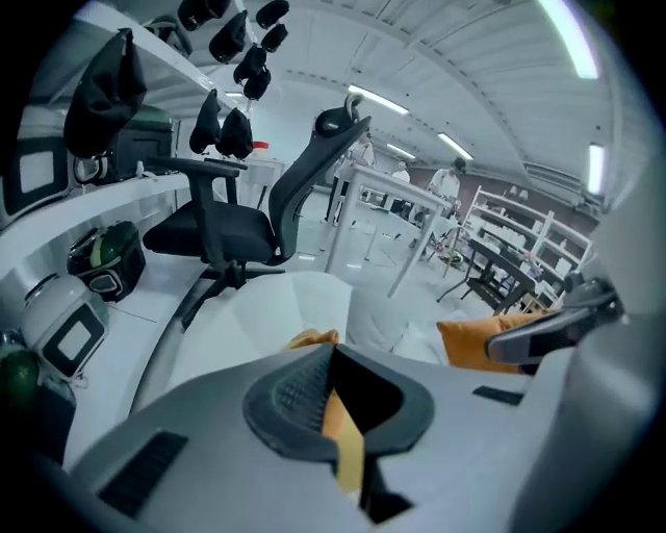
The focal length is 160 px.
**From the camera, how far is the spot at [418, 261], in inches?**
86in

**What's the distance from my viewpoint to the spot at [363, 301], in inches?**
26in

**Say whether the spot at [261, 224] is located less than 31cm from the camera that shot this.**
no

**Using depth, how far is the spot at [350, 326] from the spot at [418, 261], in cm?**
205cm

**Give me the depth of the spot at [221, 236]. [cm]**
44cm

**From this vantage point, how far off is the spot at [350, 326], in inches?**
23in

